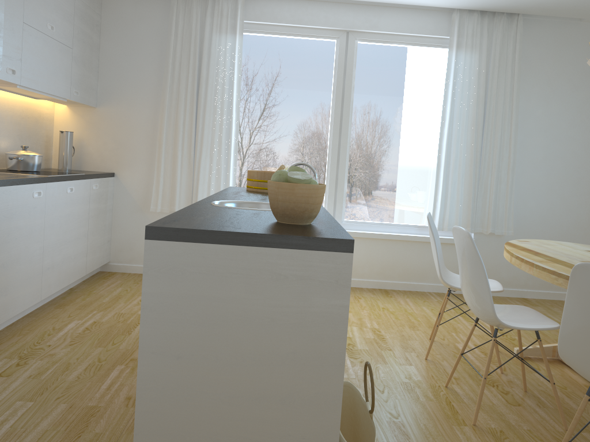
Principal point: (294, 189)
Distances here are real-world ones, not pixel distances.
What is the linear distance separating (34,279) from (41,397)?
3.97 ft

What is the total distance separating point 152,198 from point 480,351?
121 inches

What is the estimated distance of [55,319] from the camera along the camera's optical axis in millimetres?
3430

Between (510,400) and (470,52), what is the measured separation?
10.6 feet

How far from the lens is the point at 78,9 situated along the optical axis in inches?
167

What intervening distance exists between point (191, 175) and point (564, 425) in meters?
3.49

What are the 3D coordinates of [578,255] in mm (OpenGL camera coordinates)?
(1702, -400, -3065)

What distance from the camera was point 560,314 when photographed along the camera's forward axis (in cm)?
447

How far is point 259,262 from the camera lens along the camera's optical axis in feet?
4.82

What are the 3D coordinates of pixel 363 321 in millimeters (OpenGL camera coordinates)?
(522, -1006, -3864)

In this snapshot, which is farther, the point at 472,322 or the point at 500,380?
the point at 472,322

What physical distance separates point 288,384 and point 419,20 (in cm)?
417

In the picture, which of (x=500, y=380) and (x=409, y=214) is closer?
(x=500, y=380)

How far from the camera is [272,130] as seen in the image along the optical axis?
195 inches

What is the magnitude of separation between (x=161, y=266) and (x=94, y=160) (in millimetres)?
3724

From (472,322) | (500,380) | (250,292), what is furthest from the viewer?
(472,322)

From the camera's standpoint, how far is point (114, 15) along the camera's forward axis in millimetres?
4764

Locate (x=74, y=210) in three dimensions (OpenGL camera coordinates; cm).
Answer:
(-171, -17, -394)

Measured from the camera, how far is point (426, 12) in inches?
191

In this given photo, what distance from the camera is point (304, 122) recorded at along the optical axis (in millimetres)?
4957

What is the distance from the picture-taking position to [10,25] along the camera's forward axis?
324 centimetres

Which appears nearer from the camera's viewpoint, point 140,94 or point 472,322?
point 472,322

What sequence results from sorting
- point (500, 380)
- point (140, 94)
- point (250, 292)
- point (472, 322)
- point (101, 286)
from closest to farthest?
1. point (250, 292)
2. point (500, 380)
3. point (472, 322)
4. point (101, 286)
5. point (140, 94)
